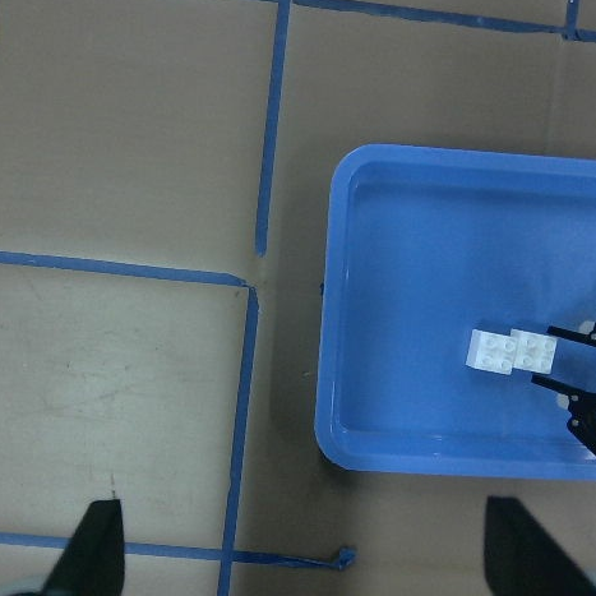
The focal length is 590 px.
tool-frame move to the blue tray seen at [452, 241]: Right: 6.0 inches, up: 2.5 inches, forward: 14.0 inches.
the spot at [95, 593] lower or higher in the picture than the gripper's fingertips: Lower.
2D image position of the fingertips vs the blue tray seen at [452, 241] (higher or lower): Lower.
